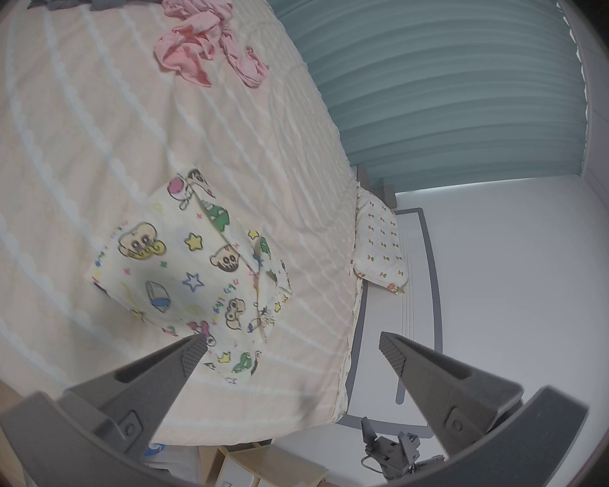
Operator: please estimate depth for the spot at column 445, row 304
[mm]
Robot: 851 millimetres
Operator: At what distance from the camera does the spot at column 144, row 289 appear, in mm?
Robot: 148 millimetres
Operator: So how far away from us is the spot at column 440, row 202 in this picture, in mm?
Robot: 1296 millimetres
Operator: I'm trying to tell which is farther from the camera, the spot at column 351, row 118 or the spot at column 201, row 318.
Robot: the spot at column 351, row 118
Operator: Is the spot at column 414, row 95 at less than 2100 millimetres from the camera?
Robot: yes
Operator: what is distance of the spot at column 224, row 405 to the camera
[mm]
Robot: 234 millimetres
